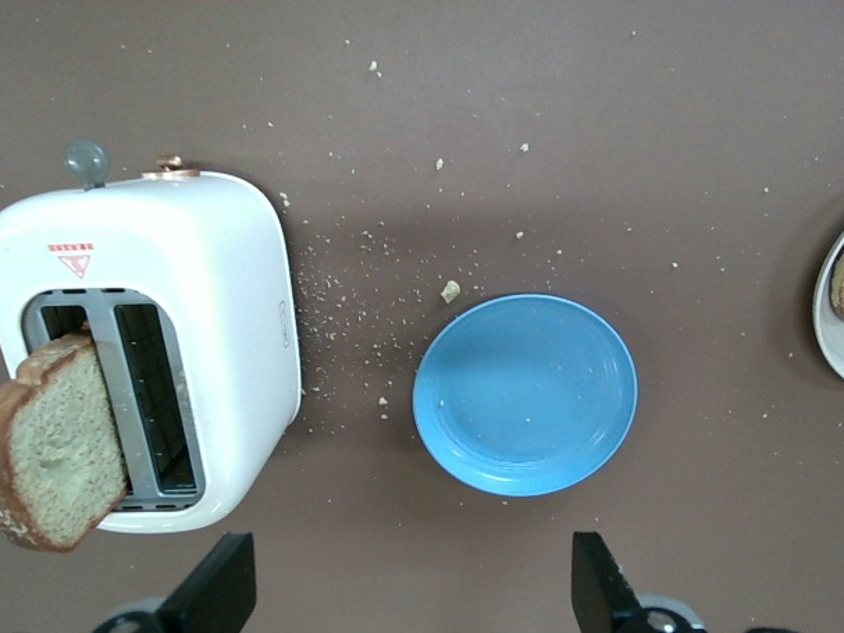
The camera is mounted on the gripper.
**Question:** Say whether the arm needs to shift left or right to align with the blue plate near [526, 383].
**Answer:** I'd say right.

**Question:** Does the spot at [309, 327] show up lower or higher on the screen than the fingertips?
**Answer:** The spot at [309, 327] is higher in the photo.

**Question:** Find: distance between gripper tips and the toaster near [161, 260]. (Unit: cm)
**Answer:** I'd put it at 22.2 cm.

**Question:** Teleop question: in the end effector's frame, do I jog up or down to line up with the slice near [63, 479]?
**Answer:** It's down in the gripper's frame.

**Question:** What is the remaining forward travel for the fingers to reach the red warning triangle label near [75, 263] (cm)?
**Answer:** Around 13.4 cm forward.

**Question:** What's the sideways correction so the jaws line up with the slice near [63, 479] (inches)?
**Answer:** 8.0 in to the left.

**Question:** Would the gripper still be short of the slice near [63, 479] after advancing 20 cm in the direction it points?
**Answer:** nope

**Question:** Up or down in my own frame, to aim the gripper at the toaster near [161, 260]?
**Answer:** Move the gripper up.

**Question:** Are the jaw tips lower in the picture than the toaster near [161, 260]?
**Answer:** Yep.

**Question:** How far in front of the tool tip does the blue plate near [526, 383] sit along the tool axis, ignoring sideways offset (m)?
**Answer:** The blue plate near [526, 383] is 0.324 m ahead.

